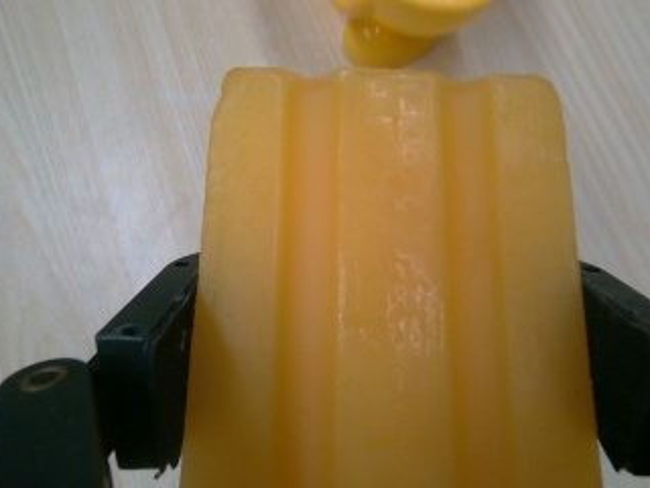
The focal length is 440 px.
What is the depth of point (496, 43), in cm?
18.7
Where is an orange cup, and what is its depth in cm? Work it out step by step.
Position in the image: (393, 295)
Edges: (200, 277), (579, 277)
Apparent size = 579 − 200 = 379 px
Physical size ≈ 6.7 cm
Depth = focal length × physical size ÷ apparent size = 440 × 6.7 ÷ 379 = 7.8 cm
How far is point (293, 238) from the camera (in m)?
0.079
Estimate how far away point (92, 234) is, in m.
0.168
